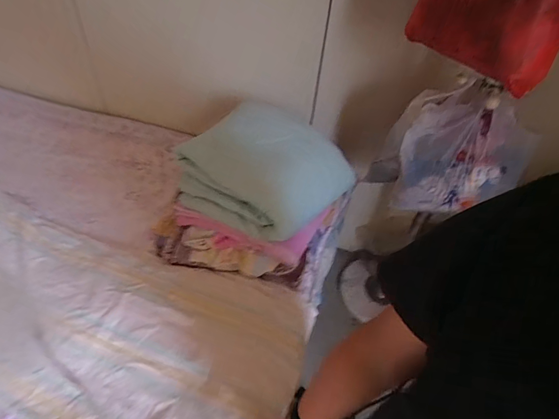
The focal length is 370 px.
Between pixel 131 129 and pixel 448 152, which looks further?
pixel 131 129

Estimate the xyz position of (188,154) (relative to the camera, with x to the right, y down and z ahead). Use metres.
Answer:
(-0.246, -0.148, 0.977)

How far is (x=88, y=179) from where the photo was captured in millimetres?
1271

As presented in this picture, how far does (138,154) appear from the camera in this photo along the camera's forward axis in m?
1.310

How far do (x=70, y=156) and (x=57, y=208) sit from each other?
23.6cm

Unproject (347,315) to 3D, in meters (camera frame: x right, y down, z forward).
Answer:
(0.263, 0.418, 1.477)

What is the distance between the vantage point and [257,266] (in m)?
0.990

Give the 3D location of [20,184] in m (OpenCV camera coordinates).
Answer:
(-0.917, -0.088, 1.231)

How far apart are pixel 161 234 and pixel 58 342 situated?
0.398 metres

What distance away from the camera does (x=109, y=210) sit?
3.964 ft

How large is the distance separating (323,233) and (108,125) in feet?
3.015

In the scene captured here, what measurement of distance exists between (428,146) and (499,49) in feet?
0.808

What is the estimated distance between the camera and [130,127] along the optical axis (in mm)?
1369

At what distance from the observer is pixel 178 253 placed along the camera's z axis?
1.068m

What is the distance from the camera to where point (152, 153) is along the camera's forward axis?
1.317m

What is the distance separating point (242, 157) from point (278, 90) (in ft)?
2.330

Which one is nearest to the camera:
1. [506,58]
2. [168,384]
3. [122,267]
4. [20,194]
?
[506,58]

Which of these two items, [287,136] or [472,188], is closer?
[472,188]

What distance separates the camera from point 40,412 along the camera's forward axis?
0.769m

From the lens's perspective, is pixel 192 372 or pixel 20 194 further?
pixel 20 194

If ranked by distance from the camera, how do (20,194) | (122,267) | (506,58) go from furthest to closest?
1. (20,194)
2. (122,267)
3. (506,58)

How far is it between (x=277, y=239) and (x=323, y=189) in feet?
0.721

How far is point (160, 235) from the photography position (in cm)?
111.6
